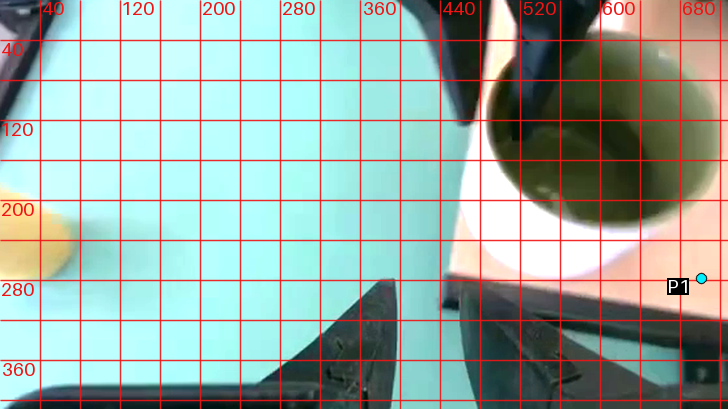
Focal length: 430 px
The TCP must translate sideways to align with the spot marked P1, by 16 centimeters right.
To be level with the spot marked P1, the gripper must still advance 11 centimeters.
